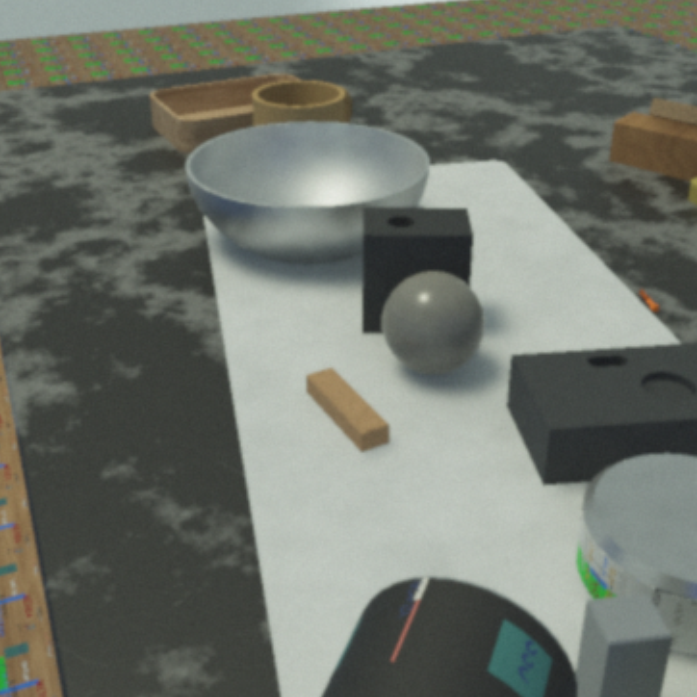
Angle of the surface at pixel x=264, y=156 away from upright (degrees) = 24
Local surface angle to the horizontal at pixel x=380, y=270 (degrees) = 90
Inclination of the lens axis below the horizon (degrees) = 32
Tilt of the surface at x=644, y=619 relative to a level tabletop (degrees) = 0
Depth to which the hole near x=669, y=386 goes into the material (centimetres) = 0.5
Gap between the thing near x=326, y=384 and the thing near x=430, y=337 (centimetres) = 3.2
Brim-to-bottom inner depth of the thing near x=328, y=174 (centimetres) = 5.5
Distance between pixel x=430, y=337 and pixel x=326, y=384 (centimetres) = 6.0
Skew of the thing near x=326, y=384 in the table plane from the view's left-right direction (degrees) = 61
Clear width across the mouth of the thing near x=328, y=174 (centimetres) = 16.5
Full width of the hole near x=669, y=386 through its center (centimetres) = 2.6
